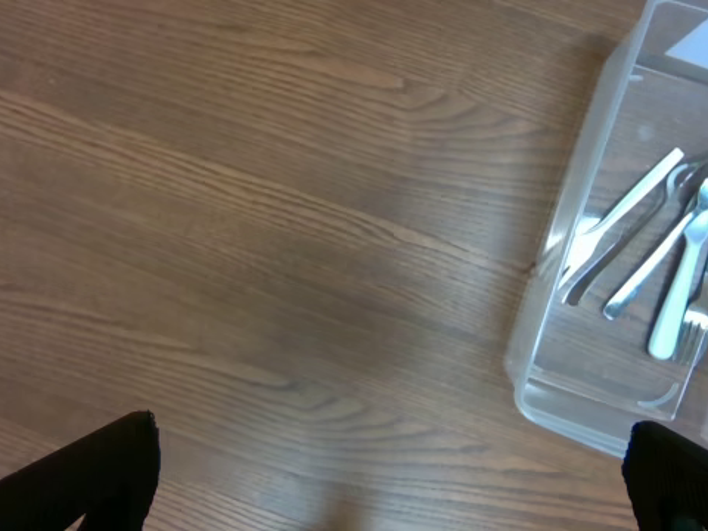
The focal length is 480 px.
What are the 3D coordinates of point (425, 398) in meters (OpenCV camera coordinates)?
(0.064, 0.118, 0.421)

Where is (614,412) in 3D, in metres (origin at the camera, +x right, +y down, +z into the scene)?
(0.231, 0.130, 0.403)

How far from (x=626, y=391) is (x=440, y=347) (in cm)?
17.0

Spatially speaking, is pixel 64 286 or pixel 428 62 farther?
pixel 64 286

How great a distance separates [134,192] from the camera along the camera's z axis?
1.457 feet

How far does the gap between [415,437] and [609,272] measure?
0.226 metres

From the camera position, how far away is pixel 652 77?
0.395 metres

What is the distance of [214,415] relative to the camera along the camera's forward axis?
17.32 inches

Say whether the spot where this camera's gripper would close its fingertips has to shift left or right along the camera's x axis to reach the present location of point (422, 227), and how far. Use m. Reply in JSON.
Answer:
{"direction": "right", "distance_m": 0.054}

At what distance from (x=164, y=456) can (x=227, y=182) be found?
253 mm

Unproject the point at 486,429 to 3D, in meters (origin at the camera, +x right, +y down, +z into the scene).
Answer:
(0.118, 0.146, 0.416)

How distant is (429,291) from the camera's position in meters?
0.419

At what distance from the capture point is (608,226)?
402mm

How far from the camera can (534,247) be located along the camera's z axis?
0.409 meters

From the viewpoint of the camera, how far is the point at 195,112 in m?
0.437

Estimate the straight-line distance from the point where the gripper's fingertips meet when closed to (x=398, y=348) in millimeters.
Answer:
332

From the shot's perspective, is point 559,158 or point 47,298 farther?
point 47,298

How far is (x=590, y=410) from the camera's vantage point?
0.405 meters

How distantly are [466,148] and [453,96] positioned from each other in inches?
1.84

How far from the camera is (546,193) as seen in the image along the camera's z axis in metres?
0.407

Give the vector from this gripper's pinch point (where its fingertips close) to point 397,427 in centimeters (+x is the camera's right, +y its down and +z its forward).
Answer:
(3.2, 11.0, 32.9)

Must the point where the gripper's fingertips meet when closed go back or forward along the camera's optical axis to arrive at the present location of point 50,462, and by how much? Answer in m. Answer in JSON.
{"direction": "back", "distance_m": 0.020}

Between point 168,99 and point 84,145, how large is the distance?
3.40 inches

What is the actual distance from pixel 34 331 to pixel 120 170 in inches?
6.50
